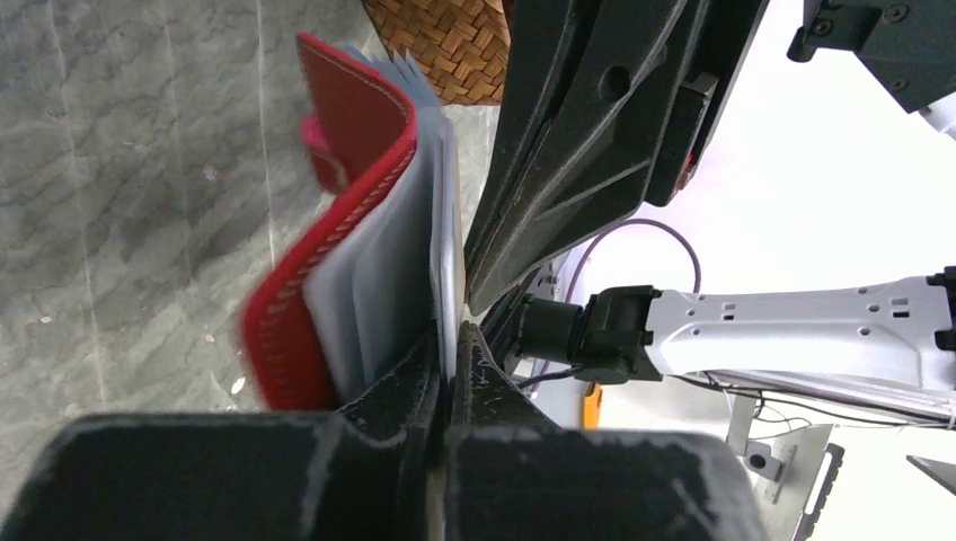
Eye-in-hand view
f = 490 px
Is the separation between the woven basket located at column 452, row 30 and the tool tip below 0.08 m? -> No.
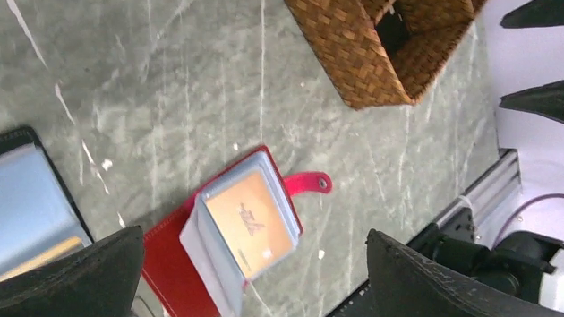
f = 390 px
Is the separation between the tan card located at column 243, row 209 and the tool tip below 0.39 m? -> Yes.
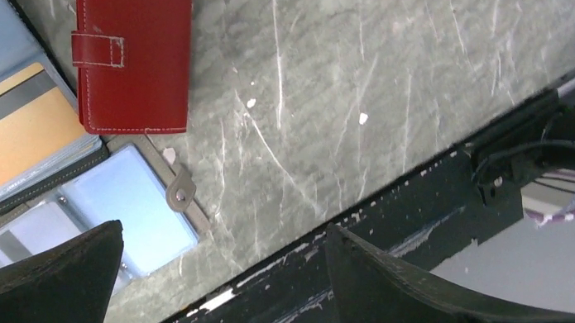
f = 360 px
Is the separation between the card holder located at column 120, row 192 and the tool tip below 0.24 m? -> Yes.
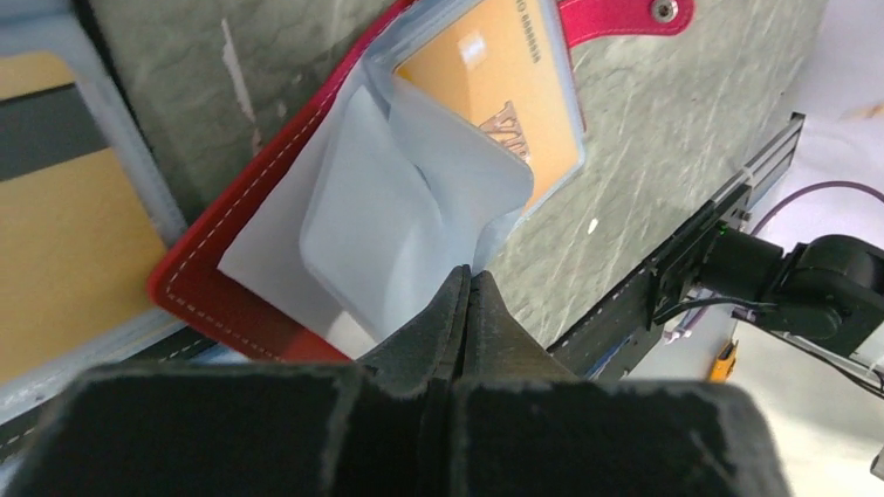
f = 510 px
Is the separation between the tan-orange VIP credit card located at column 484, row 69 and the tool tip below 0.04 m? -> No.
